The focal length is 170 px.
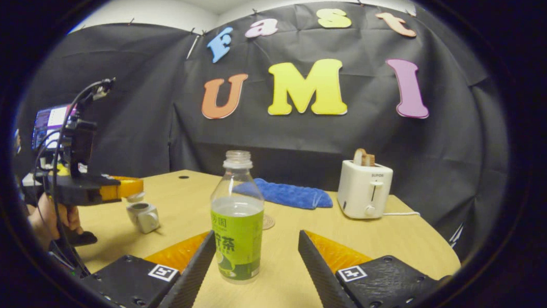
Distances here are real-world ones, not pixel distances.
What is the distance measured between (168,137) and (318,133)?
1.05 metres

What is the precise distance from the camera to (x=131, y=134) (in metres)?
0.80

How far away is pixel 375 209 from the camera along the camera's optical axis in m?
0.36

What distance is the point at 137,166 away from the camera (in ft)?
2.77

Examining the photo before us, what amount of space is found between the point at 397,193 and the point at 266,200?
537 millimetres

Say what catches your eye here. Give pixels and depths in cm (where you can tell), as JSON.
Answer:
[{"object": "uncapped water bottle", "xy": [237, 228]}, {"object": "teapot lid", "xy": [136, 196]}, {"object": "small pale teapot", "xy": [144, 218], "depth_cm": 24.3}]

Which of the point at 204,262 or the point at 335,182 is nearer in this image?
the point at 204,262

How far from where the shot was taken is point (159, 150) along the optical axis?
3.257 ft

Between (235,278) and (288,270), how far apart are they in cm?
9.3

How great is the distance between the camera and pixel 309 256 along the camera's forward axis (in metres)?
0.10

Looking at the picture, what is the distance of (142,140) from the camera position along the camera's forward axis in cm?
87.8

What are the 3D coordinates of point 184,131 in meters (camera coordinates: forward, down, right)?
(0.988, -0.174, -0.590)

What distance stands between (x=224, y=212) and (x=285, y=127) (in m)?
0.60

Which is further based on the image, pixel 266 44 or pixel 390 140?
pixel 266 44

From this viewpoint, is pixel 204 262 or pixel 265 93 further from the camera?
pixel 265 93

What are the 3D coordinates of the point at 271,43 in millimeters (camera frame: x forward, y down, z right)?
(769, -739, 7)

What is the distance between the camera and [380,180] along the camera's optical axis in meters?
0.35

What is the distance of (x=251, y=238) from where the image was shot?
0.15 metres
